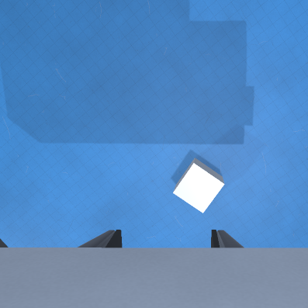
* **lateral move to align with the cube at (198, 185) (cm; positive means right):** +1.7
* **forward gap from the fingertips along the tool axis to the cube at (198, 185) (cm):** 11.3
